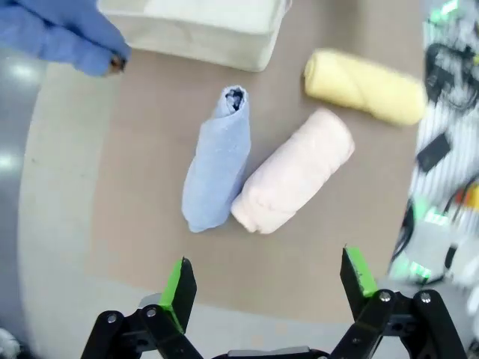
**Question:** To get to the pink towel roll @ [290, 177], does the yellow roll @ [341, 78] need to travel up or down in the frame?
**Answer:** Down

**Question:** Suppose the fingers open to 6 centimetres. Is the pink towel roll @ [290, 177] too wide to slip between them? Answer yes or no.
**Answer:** Yes

